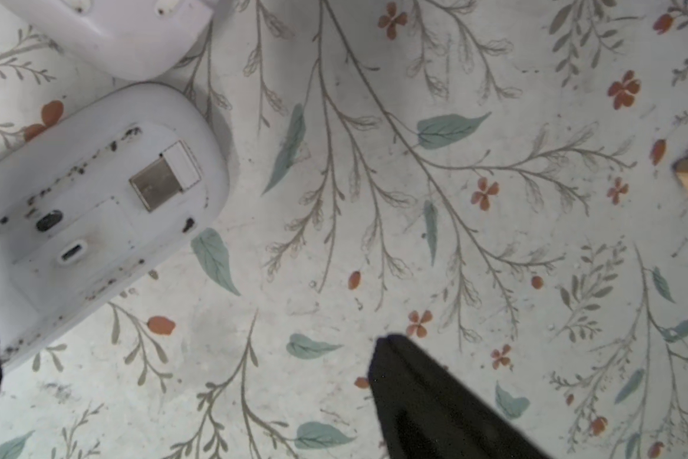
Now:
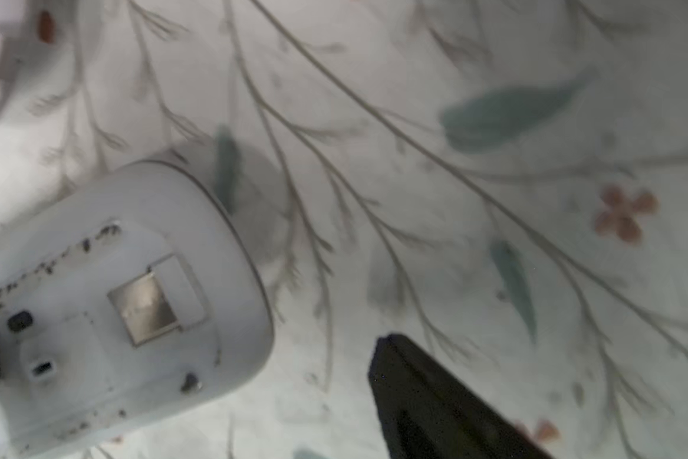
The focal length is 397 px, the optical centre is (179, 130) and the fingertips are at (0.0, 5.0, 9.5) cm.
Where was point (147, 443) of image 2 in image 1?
[190, 334]
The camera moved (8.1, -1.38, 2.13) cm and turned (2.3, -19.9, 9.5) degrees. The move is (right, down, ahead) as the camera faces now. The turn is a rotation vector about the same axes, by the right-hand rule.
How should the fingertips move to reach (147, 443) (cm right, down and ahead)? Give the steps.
In image 1: (190, 334)
Lens distortion: small
Without the rotation = (190, 334) rotated by (-2.3, 19.9, -9.5) degrees = (377, 357)
Disparity in x = 377 - 147 = 230 px
Pixels from centre = 377 - 179 = 198 px
Depth = (focal length × move right - pixels from centre × move ahead) / disparity = (397 × 8.1 - 198 × 2.13) / 230 = (3215.7 - 421.74) / 230 = 2793.96 / 230 = 12.1 cm
Right of the camera ≈ -1.0 cm
Down from the camera ≈ 8.9 cm
From the fingertips = (right, down, depth) - fingertips = (-1.0, 8.9, 12.1) - (0.0, 5.0, 9.5) = (-1.0, 3.9, 2.6) cm
If I closed now, would that point be between the fingertips? no
